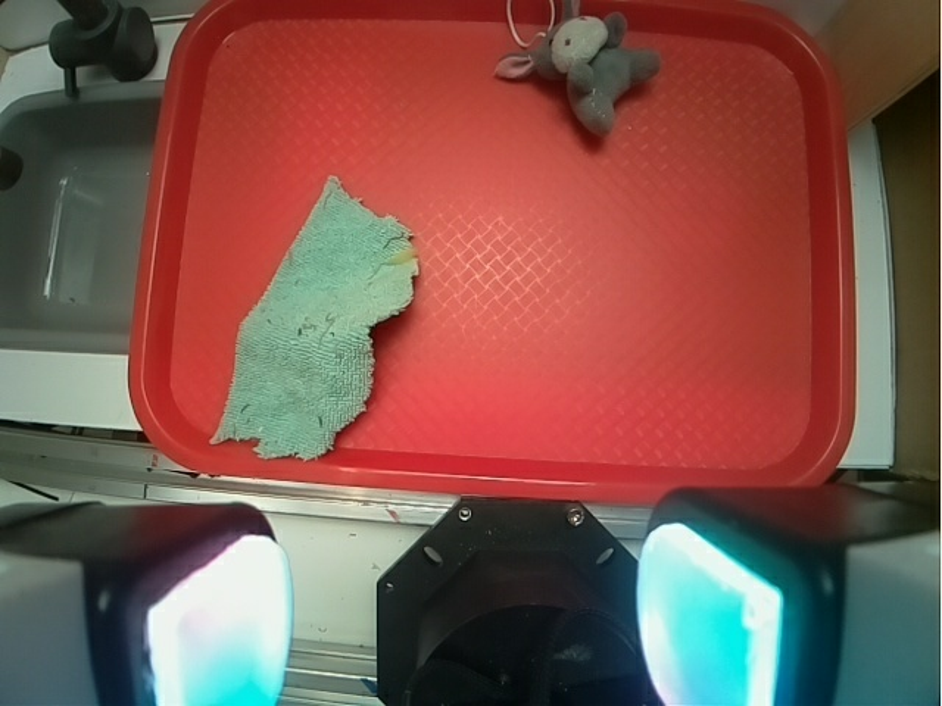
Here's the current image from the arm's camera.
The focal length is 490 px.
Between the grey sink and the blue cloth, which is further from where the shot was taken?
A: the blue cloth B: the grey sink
B

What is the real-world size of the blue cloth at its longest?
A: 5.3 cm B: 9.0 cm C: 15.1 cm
C

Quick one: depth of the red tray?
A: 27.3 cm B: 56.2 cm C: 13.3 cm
A

